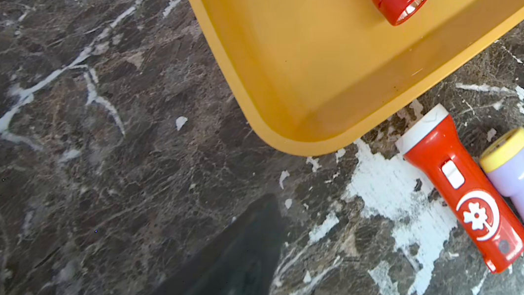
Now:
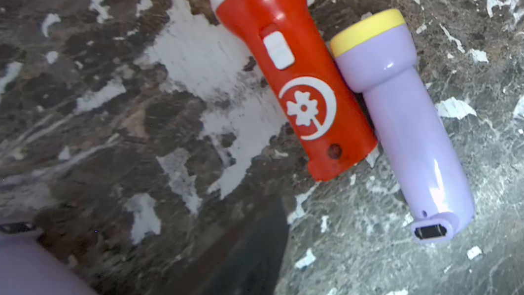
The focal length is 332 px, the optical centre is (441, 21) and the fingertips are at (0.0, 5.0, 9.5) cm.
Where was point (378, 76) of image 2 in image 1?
[523, 182]
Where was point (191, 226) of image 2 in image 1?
out of view
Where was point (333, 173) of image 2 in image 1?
[504, 265]
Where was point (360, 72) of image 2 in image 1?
[509, 181]
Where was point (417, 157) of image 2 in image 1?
out of view
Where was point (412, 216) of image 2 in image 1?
out of view
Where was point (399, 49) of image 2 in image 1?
out of view
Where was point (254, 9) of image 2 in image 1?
[432, 148]
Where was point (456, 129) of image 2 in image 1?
out of view
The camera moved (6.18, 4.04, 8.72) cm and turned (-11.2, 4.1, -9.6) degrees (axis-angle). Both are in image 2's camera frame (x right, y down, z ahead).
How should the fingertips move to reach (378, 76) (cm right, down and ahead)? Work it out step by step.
Same point in image 1: (523, 182)
Lens distortion: small
With the camera's turn undone = (523, 182) rotated by (11.2, -4.1, 9.6) degrees = (473, 115)
Parallax in x = 473 − 378 = 95 px
Pixels from centre = 473 − 441 = 32 px
Depth = (focal length × move right − pixels from centre × move ahead) / parallax = (332 × 6.18 − 32 × 8.72) / 95 = (2051.76 − 279.04) / 95 = 1772.72 / 95 = 18.7 cm
Right of the camera ≈ -3.5 cm
Down from the camera ≈ 2.8 cm
Offset = (right, down, depth) − fingertips = (-3.5, 2.8, 18.7) − (0.0, 5.0, 9.5) = (-3.5, -2.2, 9.2) cm
Would the fingertips close on that exact spot? no
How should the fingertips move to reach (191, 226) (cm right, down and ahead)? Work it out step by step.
Same point in image 1: out of view, so can't triangulate
Depth ≈ 18.4 cm
Right of the camera ≈ -13.9 cm
Down from the camera ≈ 10.7 cm
Offset = (right, down, depth) − fingertips = (-13.9, 10.7, 18.4) − (0.0, 5.0, 9.5) = (-13.9, 5.7, 8.9) cm
Would the fingertips close on that exact spot? no
